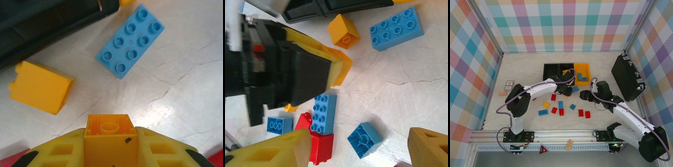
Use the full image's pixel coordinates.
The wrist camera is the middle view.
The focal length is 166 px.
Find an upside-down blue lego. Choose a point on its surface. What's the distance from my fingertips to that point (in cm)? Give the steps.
Where the fingertips would meet: at (358, 137), depth ≈ 9.3 cm
Upside-down blue lego: at (364, 139), depth ≈ 22.0 cm
Forward = object depth − fingertip depth = 22.0 − 9.3 = 12.7 cm
Right of the fingertips ≈ 1.0 cm
Down from the fingertips ≈ 5.1 cm
Distance = √(forward² + right² + down²) = √(12.7² + 1.0² + 5.1²) = 13.7 cm
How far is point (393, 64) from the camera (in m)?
0.22
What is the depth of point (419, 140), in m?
0.08
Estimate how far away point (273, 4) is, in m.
0.12
